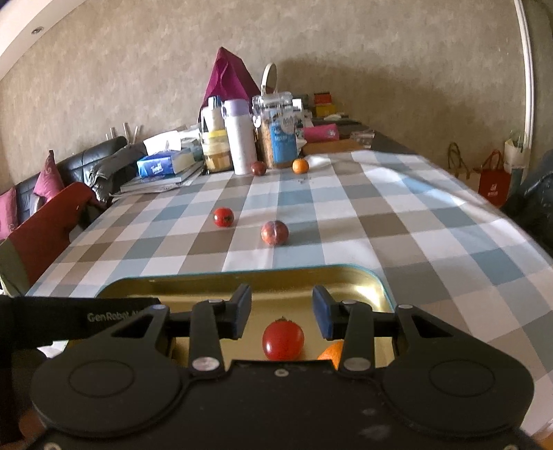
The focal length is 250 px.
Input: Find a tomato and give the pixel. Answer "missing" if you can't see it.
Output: (x=283, y=339)
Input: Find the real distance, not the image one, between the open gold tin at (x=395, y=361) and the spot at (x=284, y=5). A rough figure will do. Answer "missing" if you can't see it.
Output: missing
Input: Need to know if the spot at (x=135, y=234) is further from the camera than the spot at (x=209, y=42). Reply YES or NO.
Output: NO
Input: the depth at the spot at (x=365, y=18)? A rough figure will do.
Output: 125 centimetres
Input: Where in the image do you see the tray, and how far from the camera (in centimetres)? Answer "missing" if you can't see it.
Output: (x=366, y=284), 24 centimetres
